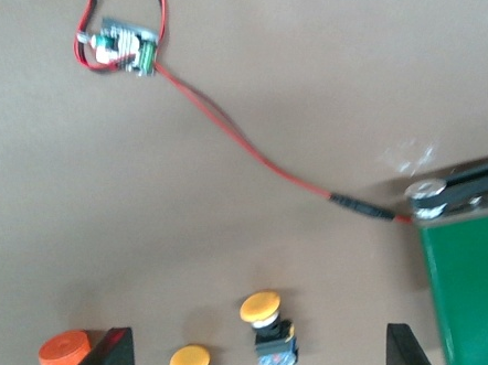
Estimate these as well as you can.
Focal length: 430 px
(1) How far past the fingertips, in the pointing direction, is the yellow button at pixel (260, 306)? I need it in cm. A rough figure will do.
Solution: 23 cm
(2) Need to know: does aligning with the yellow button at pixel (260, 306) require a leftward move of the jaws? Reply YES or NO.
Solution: YES
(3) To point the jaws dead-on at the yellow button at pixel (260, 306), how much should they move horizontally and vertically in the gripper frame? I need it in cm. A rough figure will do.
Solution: left by 2 cm and down by 8 cm
